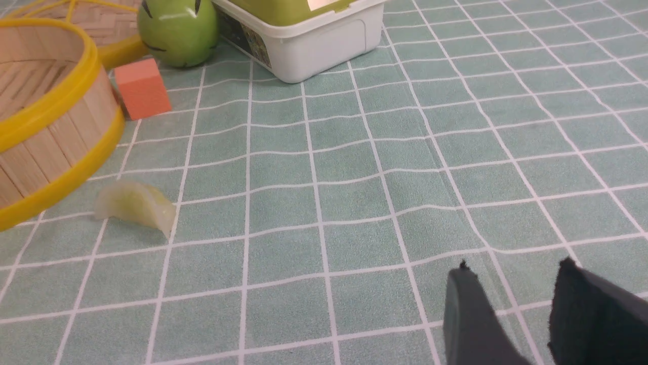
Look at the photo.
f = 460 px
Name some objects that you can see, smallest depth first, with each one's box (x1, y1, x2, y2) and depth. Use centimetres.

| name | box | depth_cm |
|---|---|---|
| yellow wedge | [95, 180, 176, 240] | 29.9 |
| wooden basket | [0, 19, 124, 231] | 32.3 |
| orange block | [114, 58, 172, 120] | 39.0 |
| white plastic container | [213, 0, 387, 83] | 41.4 |
| green apple | [137, 0, 219, 67] | 43.2 |

